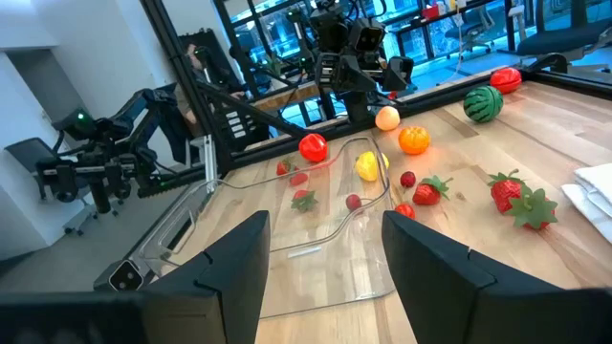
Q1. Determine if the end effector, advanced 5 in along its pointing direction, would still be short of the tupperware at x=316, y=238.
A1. yes

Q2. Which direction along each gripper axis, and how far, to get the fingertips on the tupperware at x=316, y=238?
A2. 0.2 in right, then 6.8 in down, then 10.2 in forward

